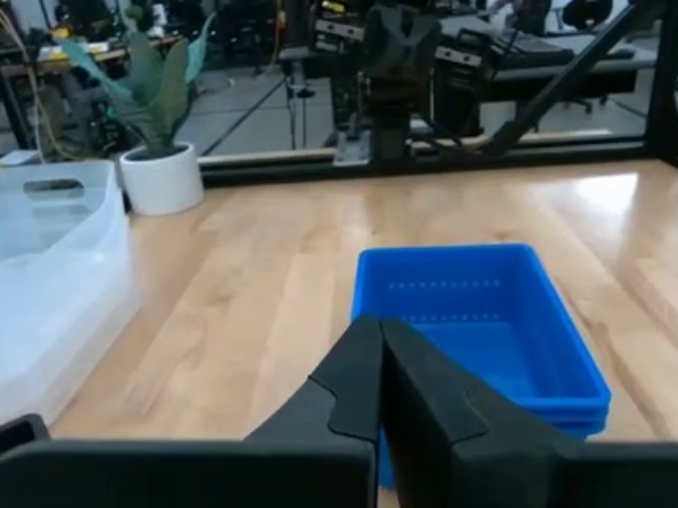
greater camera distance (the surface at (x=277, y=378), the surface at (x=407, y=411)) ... The surface at (x=277, y=378).
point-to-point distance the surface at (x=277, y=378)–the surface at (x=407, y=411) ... 27.9 cm.
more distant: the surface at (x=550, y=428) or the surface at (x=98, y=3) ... The surface at (x=98, y=3).
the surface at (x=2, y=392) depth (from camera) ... 29.3 cm.
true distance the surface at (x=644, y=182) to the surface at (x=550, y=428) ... 65.5 cm.
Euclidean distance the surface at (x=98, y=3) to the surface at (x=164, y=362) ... 498.8 cm.
